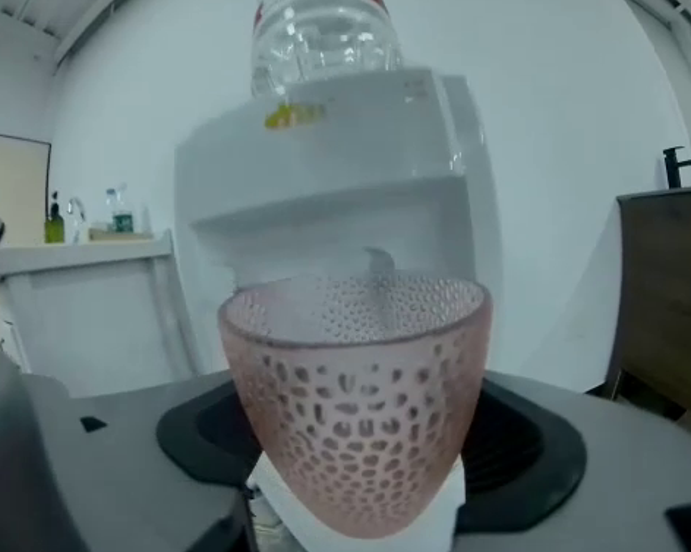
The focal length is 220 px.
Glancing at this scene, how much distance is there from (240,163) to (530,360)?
0.74 meters

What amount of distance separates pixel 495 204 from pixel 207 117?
2.638ft

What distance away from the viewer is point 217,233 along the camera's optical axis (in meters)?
0.20

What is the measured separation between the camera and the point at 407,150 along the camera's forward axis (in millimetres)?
142

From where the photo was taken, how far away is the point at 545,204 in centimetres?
39.9

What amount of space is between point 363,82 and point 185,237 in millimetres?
221

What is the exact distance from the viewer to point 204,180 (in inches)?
7.03

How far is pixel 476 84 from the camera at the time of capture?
37.5 cm

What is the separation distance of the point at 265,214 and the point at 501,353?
605mm

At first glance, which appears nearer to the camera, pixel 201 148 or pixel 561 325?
pixel 201 148

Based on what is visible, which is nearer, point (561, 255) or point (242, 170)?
point (242, 170)

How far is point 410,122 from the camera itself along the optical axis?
0.14 metres

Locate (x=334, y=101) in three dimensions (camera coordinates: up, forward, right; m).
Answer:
(0.137, 0.145, -0.011)

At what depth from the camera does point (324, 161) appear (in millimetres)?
155

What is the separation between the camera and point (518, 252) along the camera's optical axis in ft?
1.41

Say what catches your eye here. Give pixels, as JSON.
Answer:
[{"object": "pink perforated cup", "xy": [356, 403]}, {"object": "white water dispenser", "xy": [331, 154]}]

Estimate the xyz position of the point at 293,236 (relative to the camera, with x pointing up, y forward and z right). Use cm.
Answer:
(3.4, 18.9, -4.6)

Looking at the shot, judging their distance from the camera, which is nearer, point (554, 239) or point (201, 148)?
point (201, 148)
